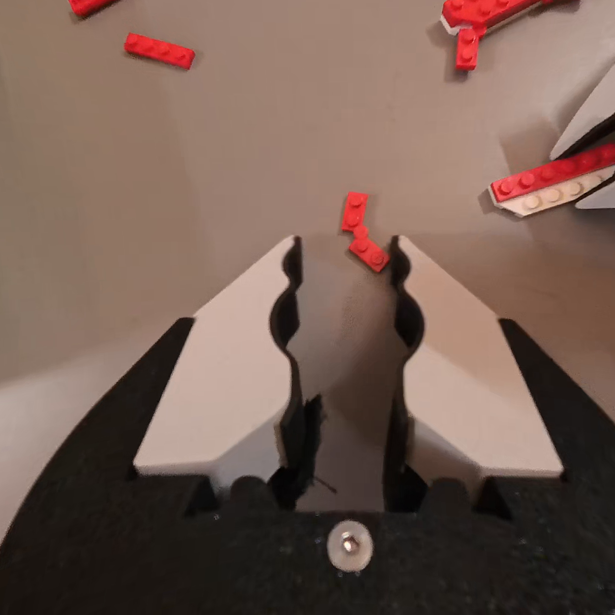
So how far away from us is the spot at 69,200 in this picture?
7.1 inches

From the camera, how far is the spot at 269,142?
6.4 inches

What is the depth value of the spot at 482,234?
5.7 inches

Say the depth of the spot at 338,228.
6.1 inches

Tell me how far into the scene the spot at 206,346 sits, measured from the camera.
3.5 inches

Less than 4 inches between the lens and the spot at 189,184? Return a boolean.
False

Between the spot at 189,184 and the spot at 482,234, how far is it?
4.9 inches

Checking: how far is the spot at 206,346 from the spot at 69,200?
5.3 inches

